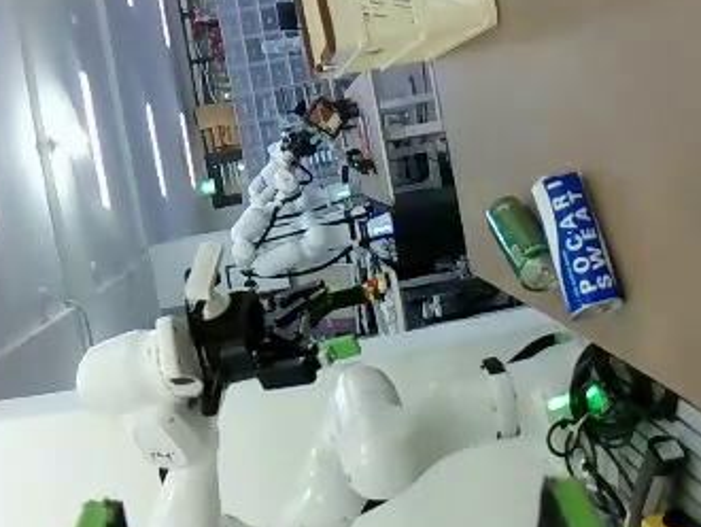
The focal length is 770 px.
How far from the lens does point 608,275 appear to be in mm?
647

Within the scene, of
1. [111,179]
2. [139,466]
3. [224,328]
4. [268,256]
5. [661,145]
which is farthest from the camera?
[111,179]

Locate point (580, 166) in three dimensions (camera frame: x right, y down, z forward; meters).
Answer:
(0.211, -0.087, 0.683)

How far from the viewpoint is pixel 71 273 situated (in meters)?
3.777

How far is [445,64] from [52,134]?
10.393 feet

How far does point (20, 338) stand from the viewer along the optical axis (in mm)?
3003

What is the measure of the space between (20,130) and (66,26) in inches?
45.44

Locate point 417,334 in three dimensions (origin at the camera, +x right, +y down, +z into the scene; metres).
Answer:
(0.178, 0.186, 2.022)

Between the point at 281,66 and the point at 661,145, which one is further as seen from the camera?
the point at 281,66

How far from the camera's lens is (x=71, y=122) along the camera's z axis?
4.063 m

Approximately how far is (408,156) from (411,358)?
1937 millimetres

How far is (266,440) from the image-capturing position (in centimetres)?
185.3

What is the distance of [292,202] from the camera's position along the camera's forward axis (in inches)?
117.28

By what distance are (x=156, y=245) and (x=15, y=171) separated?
2.235 m

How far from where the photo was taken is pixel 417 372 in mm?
1859

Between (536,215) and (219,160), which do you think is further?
(219,160)

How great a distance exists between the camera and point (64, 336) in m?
3.553

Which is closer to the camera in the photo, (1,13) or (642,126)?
(642,126)

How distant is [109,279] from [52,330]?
1.009m

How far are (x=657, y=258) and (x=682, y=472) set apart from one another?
0.352 metres

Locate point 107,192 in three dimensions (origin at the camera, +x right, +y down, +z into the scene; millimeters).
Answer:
(-1477, -439, 4550)

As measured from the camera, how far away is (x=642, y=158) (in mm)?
559

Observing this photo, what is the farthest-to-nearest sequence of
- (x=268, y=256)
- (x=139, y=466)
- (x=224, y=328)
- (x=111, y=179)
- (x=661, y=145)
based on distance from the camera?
(x=111, y=179)
(x=268, y=256)
(x=139, y=466)
(x=224, y=328)
(x=661, y=145)
